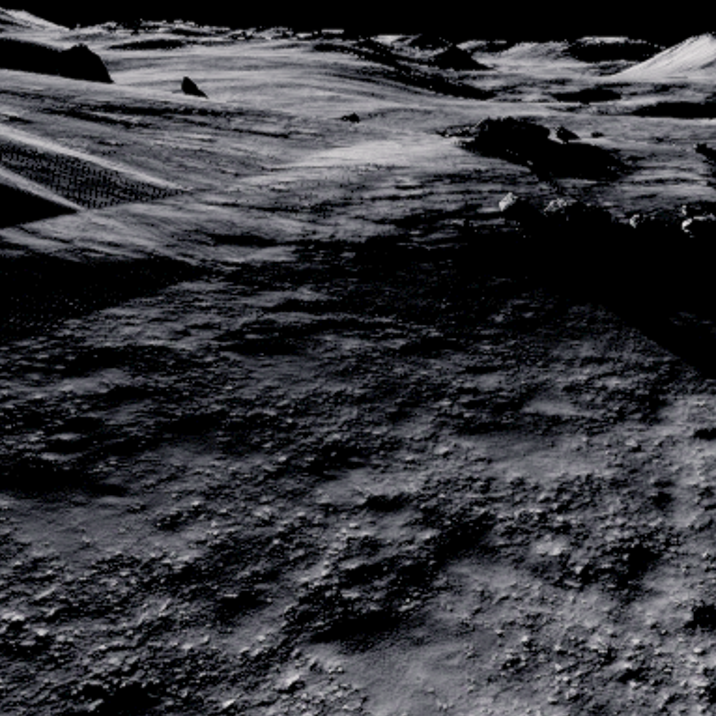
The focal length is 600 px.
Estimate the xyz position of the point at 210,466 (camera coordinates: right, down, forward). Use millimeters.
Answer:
(-1878, 1441, 8047)

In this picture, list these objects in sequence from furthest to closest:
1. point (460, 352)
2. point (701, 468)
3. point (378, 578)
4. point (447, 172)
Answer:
point (447, 172) > point (460, 352) > point (701, 468) > point (378, 578)

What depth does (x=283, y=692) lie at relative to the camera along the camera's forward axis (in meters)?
5.38

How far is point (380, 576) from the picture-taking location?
21.8ft

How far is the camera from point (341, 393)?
985 centimetres

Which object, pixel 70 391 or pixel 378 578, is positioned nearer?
pixel 378 578

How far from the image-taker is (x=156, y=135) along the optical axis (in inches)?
918

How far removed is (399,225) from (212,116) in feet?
49.6

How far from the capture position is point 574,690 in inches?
212

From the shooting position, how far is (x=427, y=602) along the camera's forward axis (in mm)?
6311

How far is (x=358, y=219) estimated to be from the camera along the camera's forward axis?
687 inches

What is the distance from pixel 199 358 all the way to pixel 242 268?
4439 mm

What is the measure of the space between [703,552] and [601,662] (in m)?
2.45

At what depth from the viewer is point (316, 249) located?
15.4m

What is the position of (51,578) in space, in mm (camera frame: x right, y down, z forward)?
(-3023, 2233, 6303)

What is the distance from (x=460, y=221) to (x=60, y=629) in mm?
13719

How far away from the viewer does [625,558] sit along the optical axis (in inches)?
273

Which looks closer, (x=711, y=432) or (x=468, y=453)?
(x=468, y=453)

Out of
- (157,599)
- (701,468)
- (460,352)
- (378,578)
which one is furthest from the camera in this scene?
(460,352)

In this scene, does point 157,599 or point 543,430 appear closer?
point 157,599

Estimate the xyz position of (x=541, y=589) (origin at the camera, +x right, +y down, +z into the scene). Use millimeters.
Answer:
(2115, 2675, 6490)

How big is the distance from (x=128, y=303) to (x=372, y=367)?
4.74 m

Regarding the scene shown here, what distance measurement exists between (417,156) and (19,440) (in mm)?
17906
